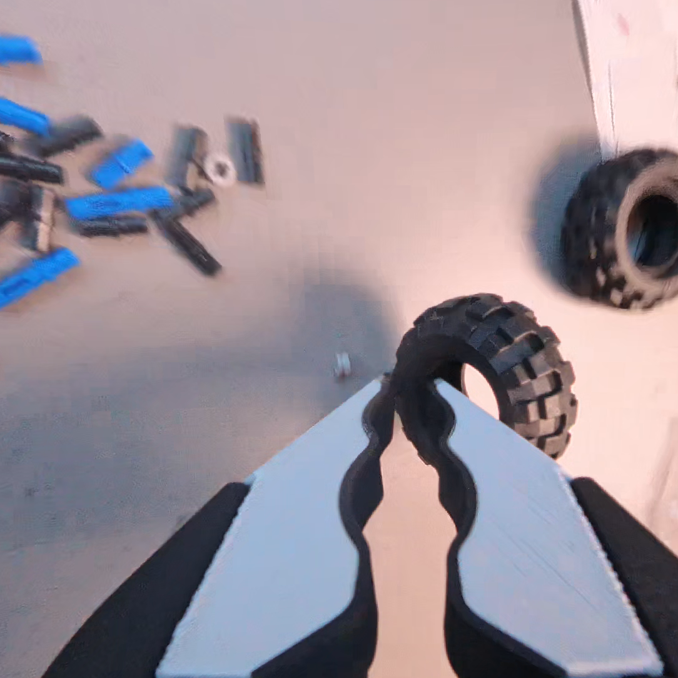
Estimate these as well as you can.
- What distance is point (x=632, y=141) from the camera at?
- 18.5 cm
- How far off is point (x=122, y=463) from point (x=97, y=639)?
- 9.6 cm
- Where along the depth axis is point (x=97, y=639), counting from the camera?
- 6.6 cm
- Taking 4 cm as the threshold, is point (x=562, y=522) beyond it from the camera? Yes or no?
- yes
- Not the pixel distance, the real one: how far is point (x=632, y=141) from point (x=119, y=298)?
- 18.0 cm
- Point (x=119, y=298) closer than point (x=610, y=100)? Yes or no?
- yes
